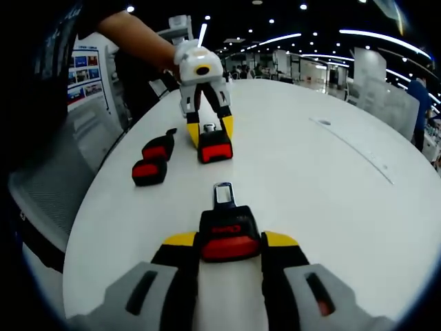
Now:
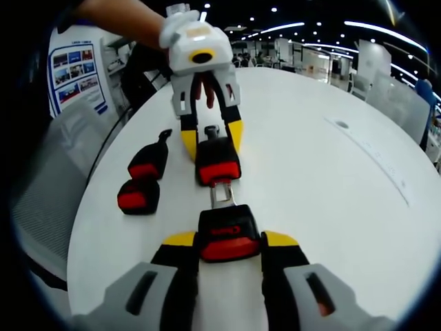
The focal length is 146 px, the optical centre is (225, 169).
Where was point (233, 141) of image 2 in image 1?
[226, 131]
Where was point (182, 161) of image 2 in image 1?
[186, 149]
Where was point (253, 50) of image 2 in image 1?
[252, 62]
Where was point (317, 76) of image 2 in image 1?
[315, 87]
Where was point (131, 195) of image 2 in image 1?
[145, 166]
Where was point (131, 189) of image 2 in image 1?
[145, 163]
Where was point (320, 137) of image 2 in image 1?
[303, 132]
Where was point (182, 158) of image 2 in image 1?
[186, 147]
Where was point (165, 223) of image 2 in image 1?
[170, 189]
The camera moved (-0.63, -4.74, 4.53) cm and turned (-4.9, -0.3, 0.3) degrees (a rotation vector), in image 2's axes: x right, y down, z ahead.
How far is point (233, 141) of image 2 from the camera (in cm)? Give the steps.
In image 1: (226, 131)
Lens distortion: small
Corrected for the turn = (226, 131) rotated by (4.9, 0.3, -0.3) degrees = (227, 117)
Shift in y = 117 - 141 = -24 px
Pixels from centre = 117 - 169 = -52 px
Depth = (focal length * move down - pixels from centre * move ahead) / shift = (146 * (-4.74) - (-52) * 4.53) / (-24) = (-692.04 - (-235.56)) / (-24) = -456.48 / (-24) = 19.0 cm
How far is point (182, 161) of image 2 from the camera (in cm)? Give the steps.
In image 1: (186, 149)
Lens distortion: small
Corrected for the turn = (186, 149) rotated by (4.9, 0.3, -0.3) degrees = (186, 136)
Shift in y = 136 - 161 = -25 px
Pixels from centre = 136 - 169 = -33 px
Depth = (focal length * move down - pixels from centre * move ahead) / shift = (146 * (-4.74) - (-33) * 4.53) / (-25) = (-692.04 - (-149.49)) / (-25) = -542.55 / (-25) = 21.7 cm
